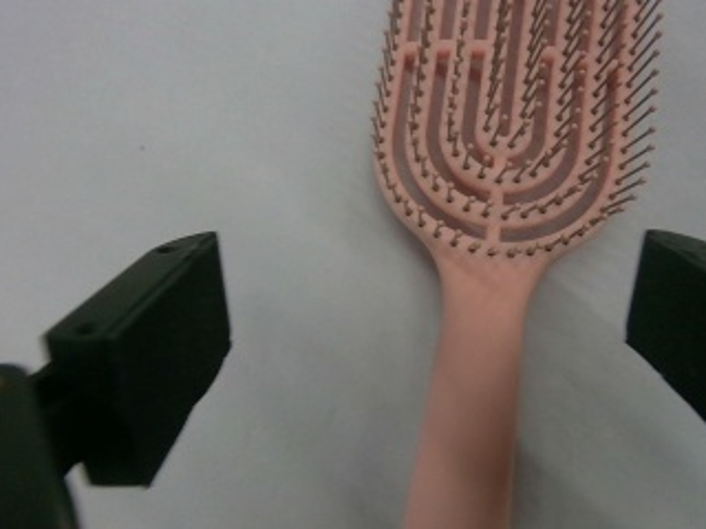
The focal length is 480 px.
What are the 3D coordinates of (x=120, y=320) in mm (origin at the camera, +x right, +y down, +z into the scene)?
(-32, 8, 68)

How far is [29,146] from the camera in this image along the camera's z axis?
16.7 cm

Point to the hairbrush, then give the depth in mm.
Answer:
(501, 221), 126 mm

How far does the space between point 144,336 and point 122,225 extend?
0.330 ft

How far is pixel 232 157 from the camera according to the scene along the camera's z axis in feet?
0.506

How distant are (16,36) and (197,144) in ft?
0.248

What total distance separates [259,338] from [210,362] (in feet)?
0.189

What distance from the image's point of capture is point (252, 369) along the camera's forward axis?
149 mm

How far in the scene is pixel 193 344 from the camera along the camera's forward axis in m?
0.085

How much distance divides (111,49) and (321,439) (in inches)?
5.62

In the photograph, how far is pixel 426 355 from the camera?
0.140m

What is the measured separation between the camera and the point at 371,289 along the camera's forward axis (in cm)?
14.4

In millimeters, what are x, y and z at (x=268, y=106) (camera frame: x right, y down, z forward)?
(-26, -50, 153)

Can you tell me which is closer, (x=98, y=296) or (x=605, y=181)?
(x=98, y=296)

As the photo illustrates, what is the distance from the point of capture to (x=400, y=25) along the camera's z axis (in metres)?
0.142

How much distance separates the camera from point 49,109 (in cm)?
16.6

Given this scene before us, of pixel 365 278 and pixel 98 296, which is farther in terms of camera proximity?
pixel 365 278

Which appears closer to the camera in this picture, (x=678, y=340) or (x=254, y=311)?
(x=678, y=340)
